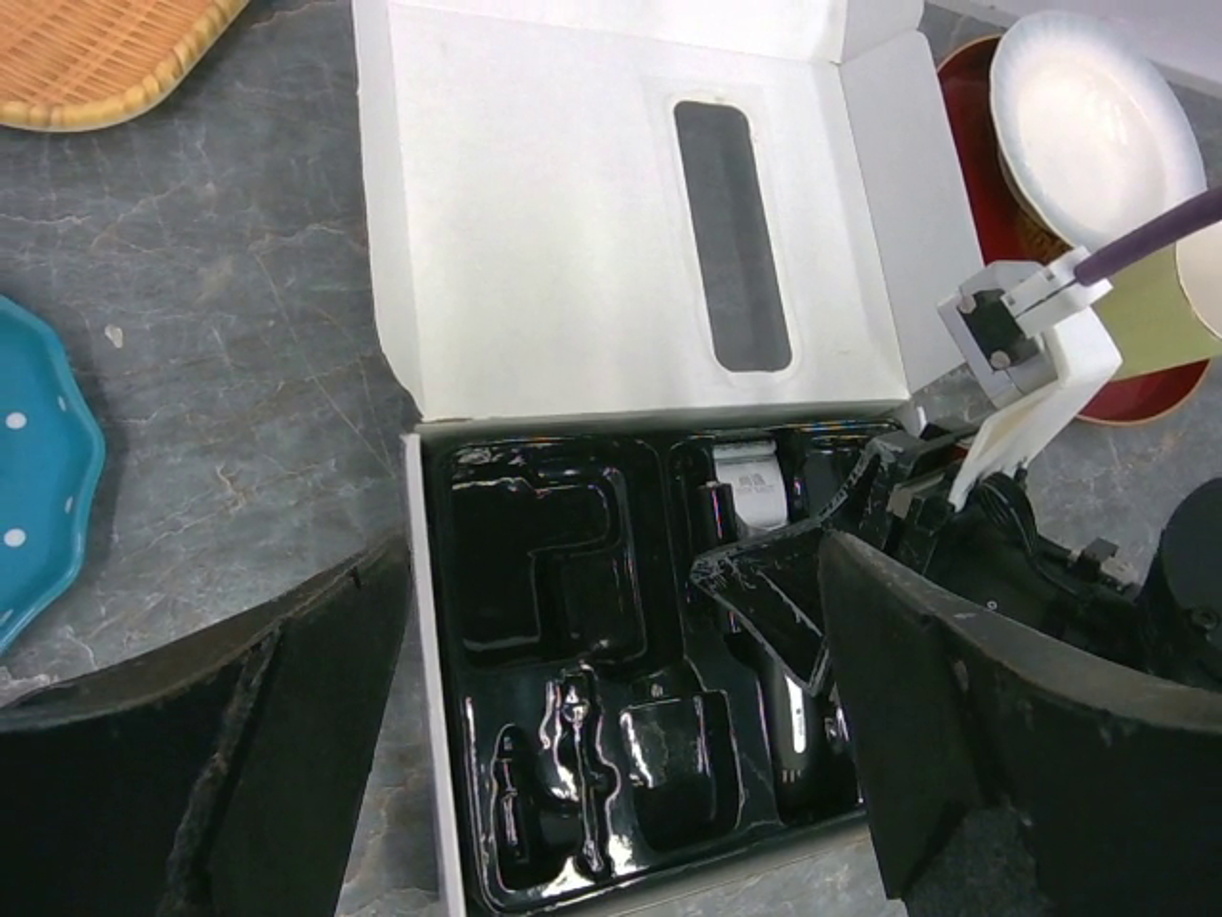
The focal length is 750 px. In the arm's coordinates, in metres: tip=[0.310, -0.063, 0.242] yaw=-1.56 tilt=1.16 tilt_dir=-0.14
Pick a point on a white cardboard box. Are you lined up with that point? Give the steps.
White cardboard box: at (541, 287)
Where the gripper would land if lowered straight down: (478, 608)
Gap right in the image ~ 0.020 m
Gap up in the image ~ 0.144 m
Image right, in the arm's axes = (cos(yaw), sin(yaw)) = (cos(-1.56), sin(-1.56)) = (0.011, -1.000)
Image up, in the arm's axes = (-sin(yaw), cos(yaw)) = (1.000, 0.011)
Move = gap right * image right + gap up * image up = 0.020 * (0.011, -1.000) + 0.144 * (1.000, 0.011) = (0.144, -0.018) m
Target = tip + move = (0.310, -0.063) + (0.144, -0.018) = (0.454, -0.081) m
Length of the move = sqrt(0.144**2 + (-0.018)**2) = 0.145 m
Lined up (within 0.02 m)? 0.145 >= 0.02, so no
